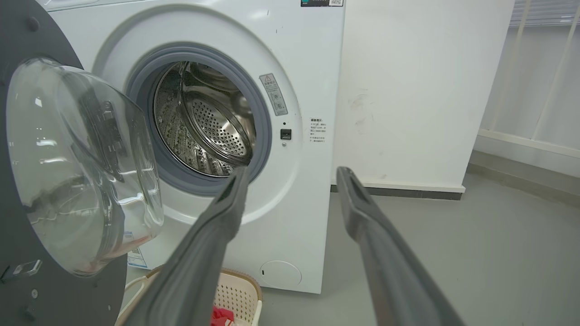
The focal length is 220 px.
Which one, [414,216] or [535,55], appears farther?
[535,55]

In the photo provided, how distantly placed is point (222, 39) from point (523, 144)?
1.725 metres

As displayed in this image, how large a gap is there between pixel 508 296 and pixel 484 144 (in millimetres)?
1056

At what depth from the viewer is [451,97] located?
0.898m

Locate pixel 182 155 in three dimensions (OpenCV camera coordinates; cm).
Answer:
(-36.3, -2.0, 78.2)

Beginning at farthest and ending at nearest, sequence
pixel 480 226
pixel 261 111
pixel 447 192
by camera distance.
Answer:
pixel 447 192 > pixel 480 226 > pixel 261 111

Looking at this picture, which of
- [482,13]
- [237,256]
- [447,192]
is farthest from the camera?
[447,192]

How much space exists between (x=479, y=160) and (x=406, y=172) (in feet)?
2.267

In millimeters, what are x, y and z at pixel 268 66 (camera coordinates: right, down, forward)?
(-36, -174, 414)

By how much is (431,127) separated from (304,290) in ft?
2.718

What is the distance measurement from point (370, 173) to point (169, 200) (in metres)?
0.867

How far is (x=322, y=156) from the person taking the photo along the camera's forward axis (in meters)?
0.450

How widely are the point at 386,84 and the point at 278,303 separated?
878 millimetres

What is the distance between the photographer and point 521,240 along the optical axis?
0.807 m

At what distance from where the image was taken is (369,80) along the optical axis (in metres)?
0.919

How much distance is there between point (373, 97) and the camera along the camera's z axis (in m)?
0.943

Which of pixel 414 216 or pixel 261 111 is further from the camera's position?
pixel 414 216

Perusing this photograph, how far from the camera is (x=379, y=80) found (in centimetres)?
91.4

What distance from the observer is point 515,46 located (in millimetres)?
1119

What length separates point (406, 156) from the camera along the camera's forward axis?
1.025 meters

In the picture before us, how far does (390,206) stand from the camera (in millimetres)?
1033

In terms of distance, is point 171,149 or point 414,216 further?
point 414,216

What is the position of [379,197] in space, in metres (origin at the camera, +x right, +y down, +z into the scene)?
(0.453, 0.177, 1.115)
